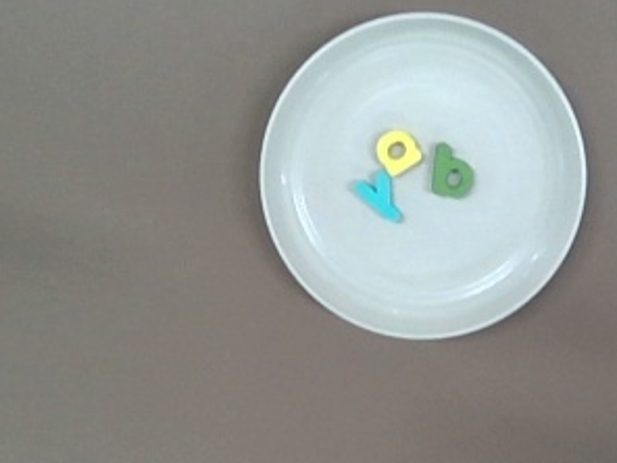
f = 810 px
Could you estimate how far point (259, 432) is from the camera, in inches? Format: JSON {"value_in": 22.3}
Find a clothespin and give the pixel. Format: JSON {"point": null}
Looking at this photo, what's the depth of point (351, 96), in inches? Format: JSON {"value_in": 19.9}
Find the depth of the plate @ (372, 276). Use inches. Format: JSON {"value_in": 20.7}
